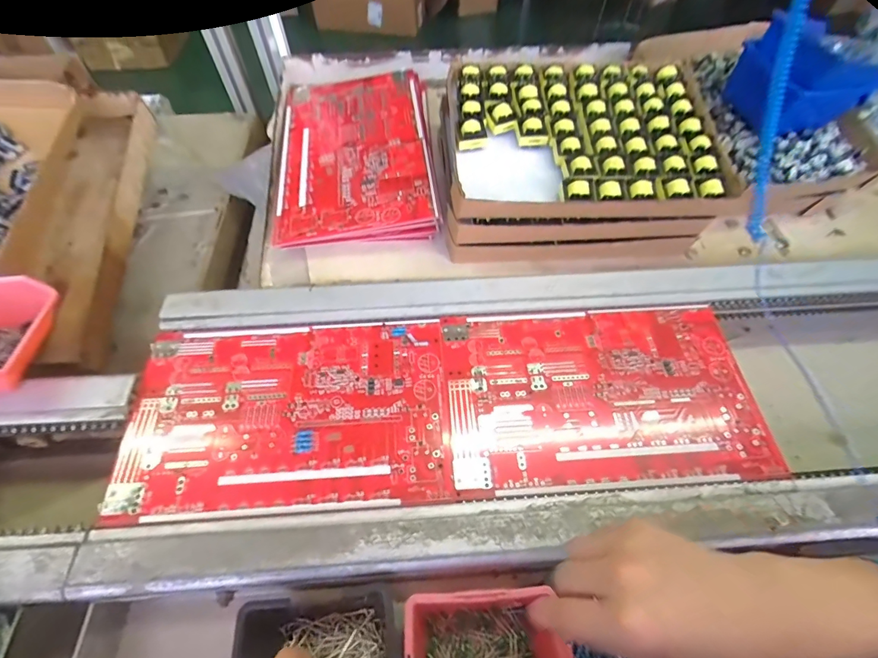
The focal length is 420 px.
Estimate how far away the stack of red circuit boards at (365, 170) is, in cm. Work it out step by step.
Edge pixels: (355, 79), (355, 240)
Physical span ≈ 22.5 cm
Span in pixels = 240 - 79 = 161 px
Distance from the camera = focal length * physical span / span in pixels = 420 * 22.5 / 161 = 58.7 cm
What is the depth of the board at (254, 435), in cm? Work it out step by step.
Edge pixels: (118, 447), (442, 422)
Physical span ≈ 33.1 cm
Span in pixels = sqrt((442 - 118)^2 + (447 - 422)^2) = 325 px
Distance from the camera = focal length * physical span / span in pixels = 420 * 33.1 / 325 = 42.8 cm
